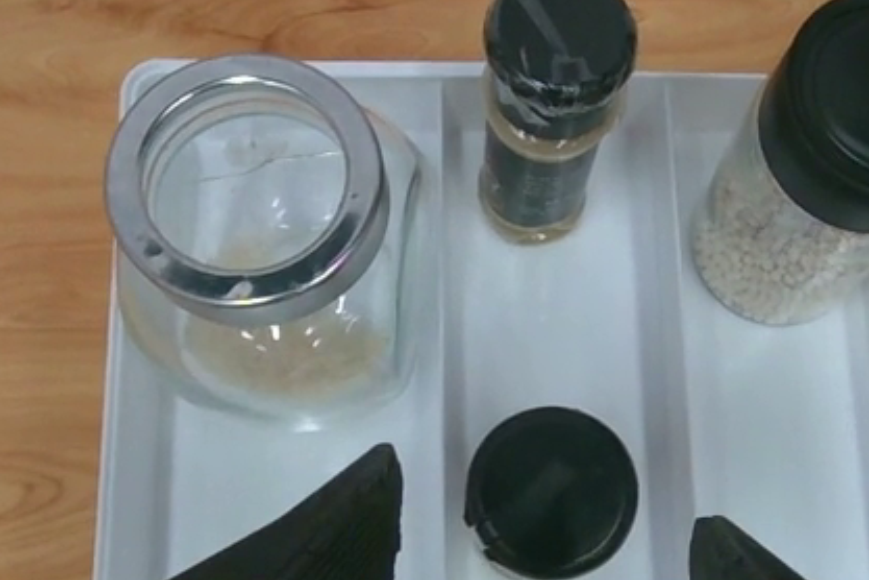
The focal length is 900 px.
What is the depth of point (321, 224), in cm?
22.3
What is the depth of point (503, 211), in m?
0.314
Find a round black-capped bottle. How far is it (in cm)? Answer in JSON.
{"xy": [559, 30], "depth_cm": 23.4}
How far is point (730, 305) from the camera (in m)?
0.332
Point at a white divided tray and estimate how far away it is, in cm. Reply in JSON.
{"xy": [815, 428], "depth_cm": 33.1}
